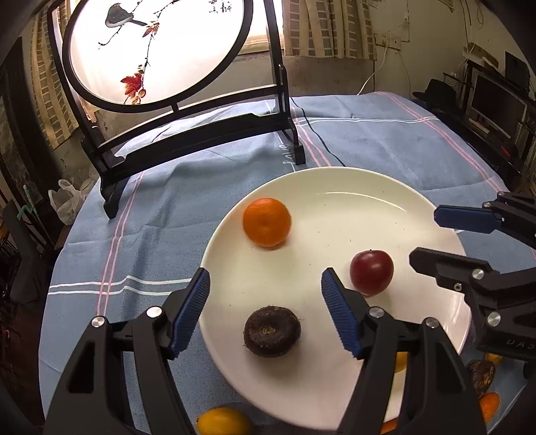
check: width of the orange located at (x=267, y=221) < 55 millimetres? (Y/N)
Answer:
Y
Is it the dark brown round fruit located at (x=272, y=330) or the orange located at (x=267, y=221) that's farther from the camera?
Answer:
orange
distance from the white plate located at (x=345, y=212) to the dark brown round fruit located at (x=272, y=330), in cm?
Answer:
14.9
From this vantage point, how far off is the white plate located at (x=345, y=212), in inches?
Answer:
8.6
